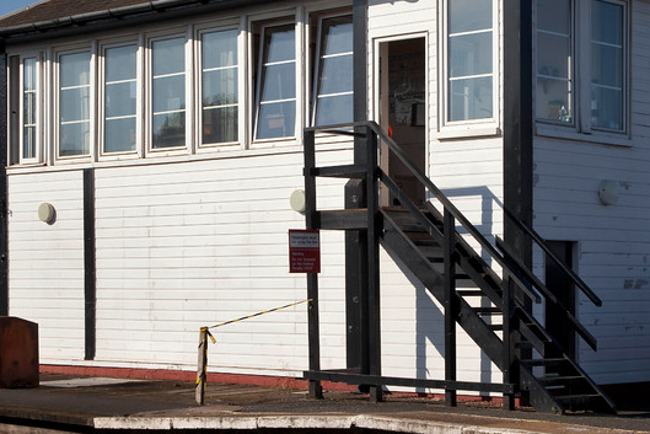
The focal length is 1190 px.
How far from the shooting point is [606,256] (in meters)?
14.9

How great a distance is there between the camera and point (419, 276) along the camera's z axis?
13.2 meters

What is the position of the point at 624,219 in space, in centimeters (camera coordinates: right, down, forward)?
(385, 3, 1515)

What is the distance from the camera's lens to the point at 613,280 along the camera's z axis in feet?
49.1

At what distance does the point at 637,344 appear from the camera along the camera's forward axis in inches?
597

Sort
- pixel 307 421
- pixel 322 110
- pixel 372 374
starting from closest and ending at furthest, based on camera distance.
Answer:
pixel 307 421 < pixel 372 374 < pixel 322 110

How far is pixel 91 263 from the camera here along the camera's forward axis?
18627 millimetres

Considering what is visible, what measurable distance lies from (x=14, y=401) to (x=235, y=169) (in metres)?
4.69

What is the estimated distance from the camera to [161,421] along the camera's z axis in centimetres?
1185

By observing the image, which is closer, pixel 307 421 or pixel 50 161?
pixel 307 421

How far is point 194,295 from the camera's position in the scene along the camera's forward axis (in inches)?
683

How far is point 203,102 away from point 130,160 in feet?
5.30

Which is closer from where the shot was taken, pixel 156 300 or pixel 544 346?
pixel 544 346

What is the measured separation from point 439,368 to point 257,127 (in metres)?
4.51

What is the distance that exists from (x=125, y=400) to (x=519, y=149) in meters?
5.45

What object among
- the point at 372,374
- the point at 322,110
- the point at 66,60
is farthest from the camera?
the point at 66,60

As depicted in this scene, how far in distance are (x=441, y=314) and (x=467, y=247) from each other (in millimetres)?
1666

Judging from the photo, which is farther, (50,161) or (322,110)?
(50,161)

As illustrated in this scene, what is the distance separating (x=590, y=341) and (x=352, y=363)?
3492 millimetres

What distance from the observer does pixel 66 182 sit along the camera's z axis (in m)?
19.1

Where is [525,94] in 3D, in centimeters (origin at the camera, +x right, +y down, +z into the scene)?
(234, -144, 1381)

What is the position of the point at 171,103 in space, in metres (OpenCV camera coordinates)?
(-2.28, -1.68, 17.78)

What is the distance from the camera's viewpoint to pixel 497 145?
14.1m
